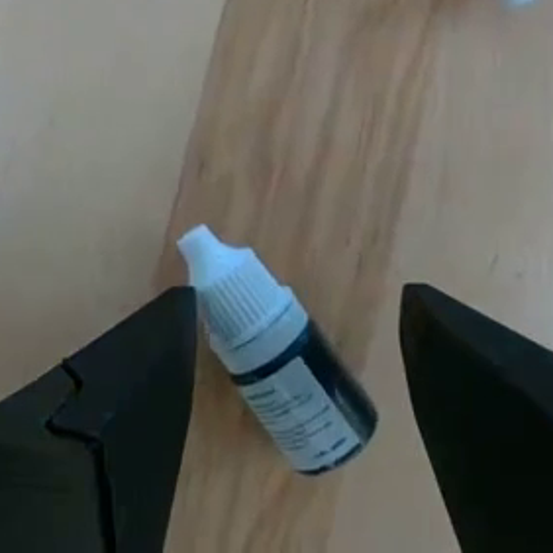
**Question:** If the items were numbered upward starting from the bottom of the picture, which of the small dark food coloring bottle located at 308,402 or the white cap located at 244,297 gets the smaller number?
**Answer:** the small dark food coloring bottle

**Question:** A scanner reads this picture one horizontal line at a time, beginning with the bottom line. Which of the small dark food coloring bottle located at 308,402 or the white cap located at 244,297 does it reach first?
**Answer:** the small dark food coloring bottle

